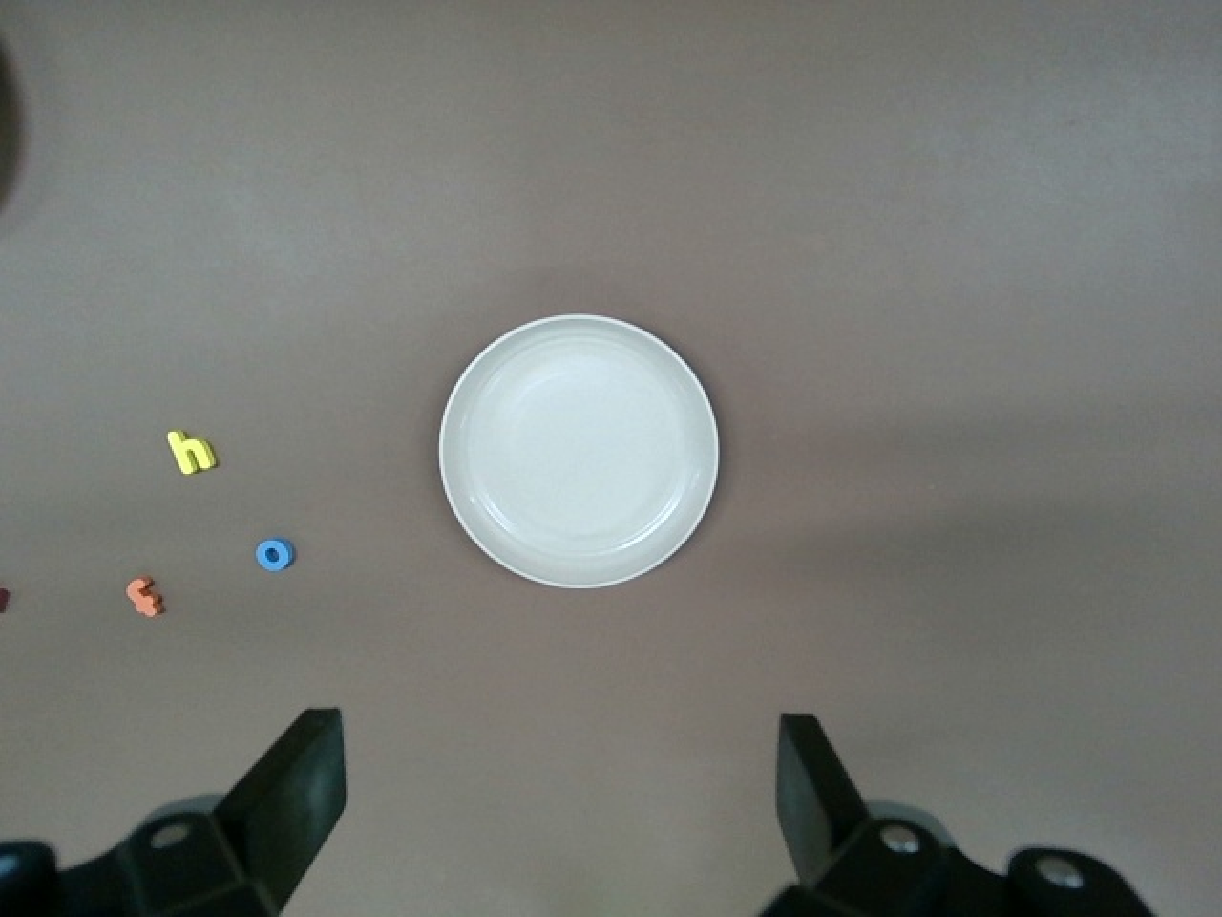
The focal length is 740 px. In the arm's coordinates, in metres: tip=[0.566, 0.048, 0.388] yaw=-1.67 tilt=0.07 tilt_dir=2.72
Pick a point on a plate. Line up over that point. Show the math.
Plate: pixel (579, 428)
Going straight down, the gripper lands at: (607, 446)
Gap right in the picture: about -0.019 m
Gap up in the picture: about 0.014 m
Picture right, in the arm's axes = (cos(yaw), sin(yaw)) = (cos(-1.67), sin(-1.67)) = (-0.099, -0.995)
Picture up, in the arm's axes = (-sin(yaw), cos(yaw)) = (0.995, -0.099)
Move = gap right * picture right + gap up * picture up = -0.019 * (-0.099, -0.995) + 0.014 * (0.995, -0.099) = (0.016, 0.018) m
New position = tip + move = (0.566, 0.048) + (0.016, 0.018) = (0.582, 0.066) m
Distance to move = sqrt(0.016^2 + 0.018^2) = 0.024 m
Lined up already (within 0.02 m)? 0.024 >= 0.02, so no
